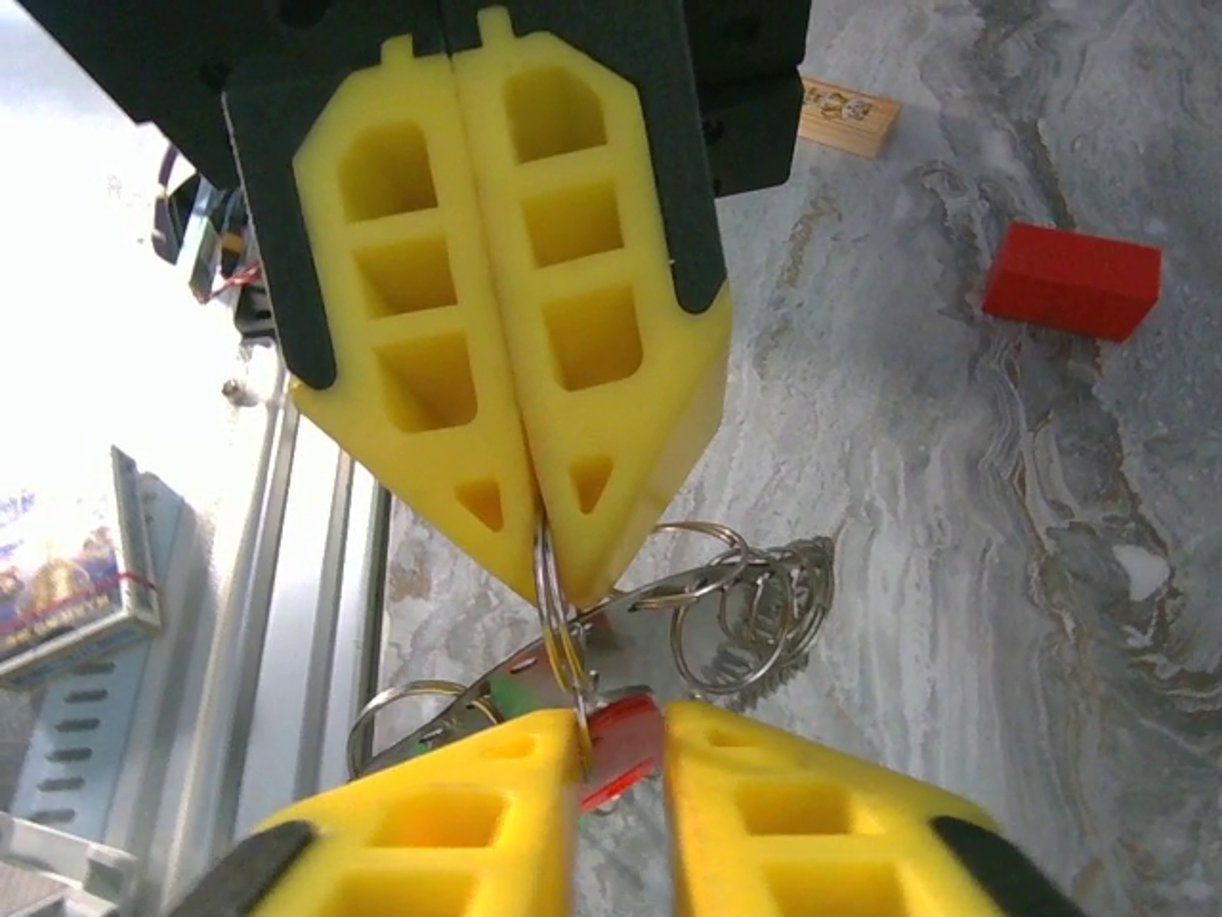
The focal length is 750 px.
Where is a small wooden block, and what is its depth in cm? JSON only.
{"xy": [844, 115], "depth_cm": 39.0}
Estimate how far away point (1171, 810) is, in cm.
24.0
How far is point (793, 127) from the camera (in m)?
0.128
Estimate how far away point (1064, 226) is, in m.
0.357
